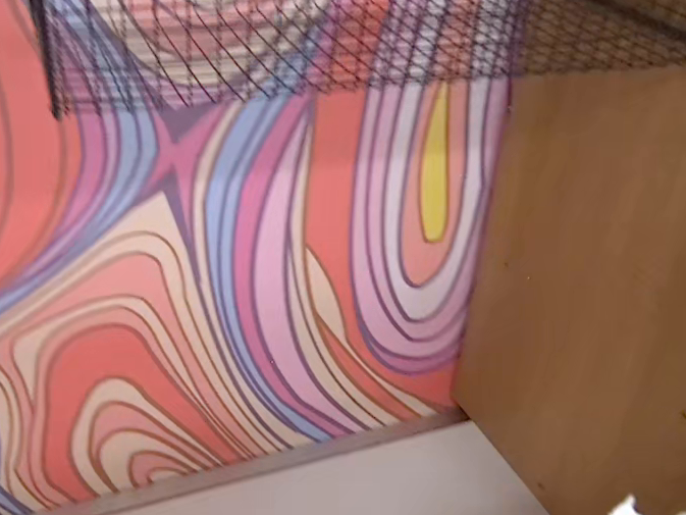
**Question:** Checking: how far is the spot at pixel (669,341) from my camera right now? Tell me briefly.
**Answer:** From the viewpoint of this photo, the spot at pixel (669,341) is 47.7 cm away.

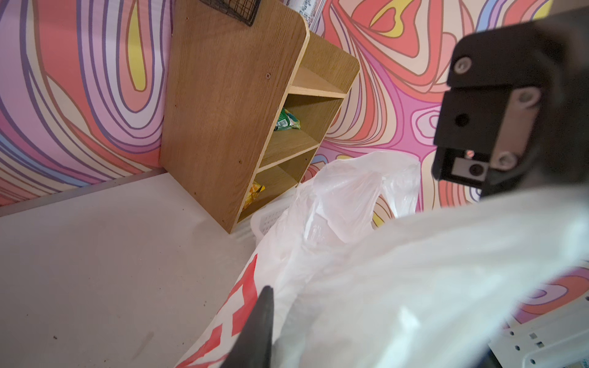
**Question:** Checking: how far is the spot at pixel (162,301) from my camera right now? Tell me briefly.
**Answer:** From the viewpoint of this photo, the spot at pixel (162,301) is 32.2 cm away.

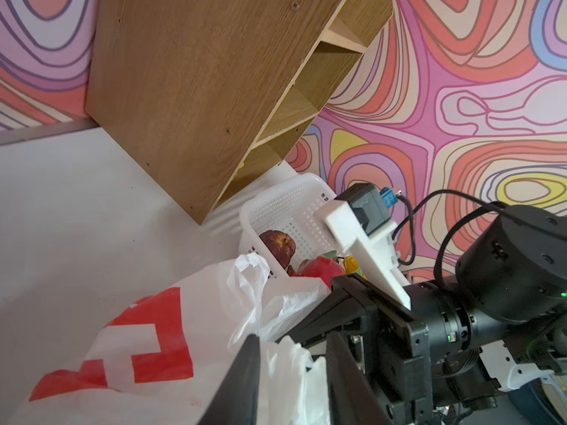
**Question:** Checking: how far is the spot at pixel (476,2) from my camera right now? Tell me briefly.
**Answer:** From the viewpoint of this photo, the spot at pixel (476,2) is 46.8 cm away.

